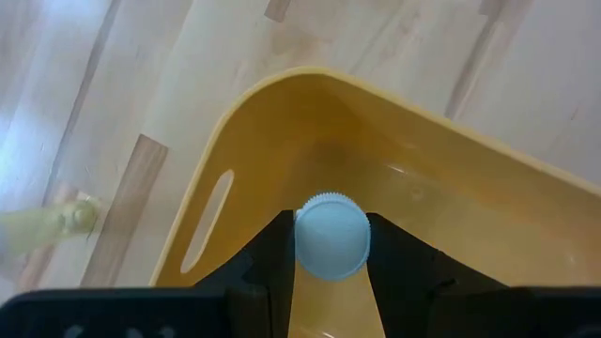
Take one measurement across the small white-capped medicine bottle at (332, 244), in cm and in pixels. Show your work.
Physical size: about 2.7 cm
Opposite edges: (332, 192), (332, 280)
Size in the image = 280 - 192 = 88 px
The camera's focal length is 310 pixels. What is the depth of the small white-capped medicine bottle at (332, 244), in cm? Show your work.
Depth = focal length * physical size / size in the image = 310 * 2.7 / 88 = 9.5 cm
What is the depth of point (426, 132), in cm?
11.0
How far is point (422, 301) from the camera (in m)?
0.065
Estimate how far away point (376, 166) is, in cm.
17.0
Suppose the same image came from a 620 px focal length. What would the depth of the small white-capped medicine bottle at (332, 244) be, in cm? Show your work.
Depth = focal length * physical size / size in the image = 620 * 2.7 / 88 = 19.0 cm
